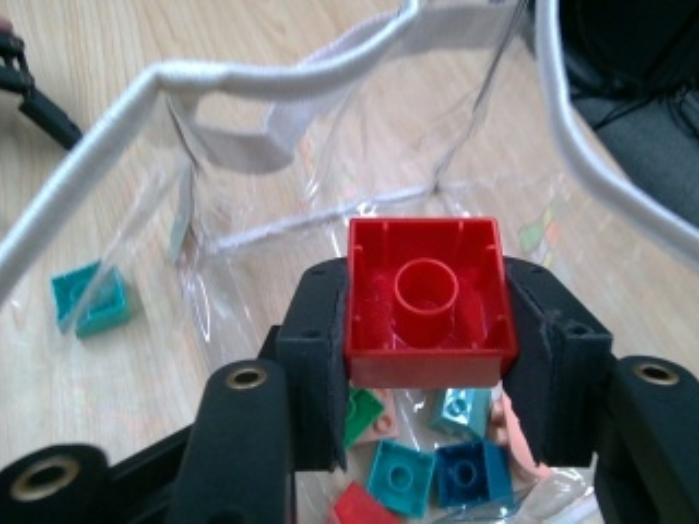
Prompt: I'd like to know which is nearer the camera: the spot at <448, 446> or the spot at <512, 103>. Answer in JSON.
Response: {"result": "spot at <448, 446>"}

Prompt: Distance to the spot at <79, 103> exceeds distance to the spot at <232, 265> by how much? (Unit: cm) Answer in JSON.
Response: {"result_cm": 4.9}

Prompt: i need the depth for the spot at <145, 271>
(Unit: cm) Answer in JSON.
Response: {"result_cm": 30.8}

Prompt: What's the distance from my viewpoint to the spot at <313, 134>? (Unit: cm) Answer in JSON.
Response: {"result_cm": 38.3}

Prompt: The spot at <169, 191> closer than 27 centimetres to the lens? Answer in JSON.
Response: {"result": false}

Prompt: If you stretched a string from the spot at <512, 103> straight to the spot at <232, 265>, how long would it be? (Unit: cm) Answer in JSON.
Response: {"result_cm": 29.9}

